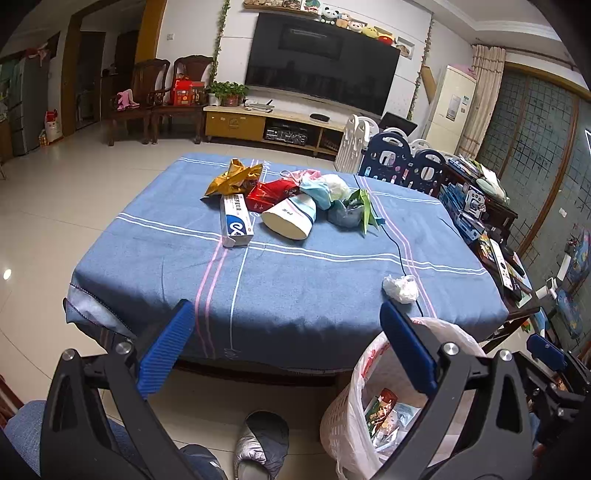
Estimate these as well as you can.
Estimate how far the point at 359,125 lies from the point at 267,82 in the physical scene.
A. 265.1 centimetres
B. 64.1 centimetres
C. 130.3 centimetres
C.
So how far away from us is the point at 220,216 in this picture?
A. 23.8 centimetres
B. 41.3 centimetres
B.
If I'm looking through this camera, how far away is the point at 285,259?
A. 35.7 centimetres
B. 67.5 centimetres
C. 127.7 centimetres
A.
The point at 297,327 is how far from the camera?
A. 13.2 centimetres
B. 27.2 centimetres
B.
The point at 139,302 or the point at 389,261: which one is farther away from the camera?
A. the point at 389,261
B. the point at 139,302
A.
Straight-line distance, the point at 220,216 to the point at 297,327?
A. 24.9 centimetres
B. 43.9 centimetres
A.
how far apart the point at 139,302 and the point at 285,259
A. 23.0 centimetres
B. 6.5 centimetres
C. 12.2 centimetres
A.
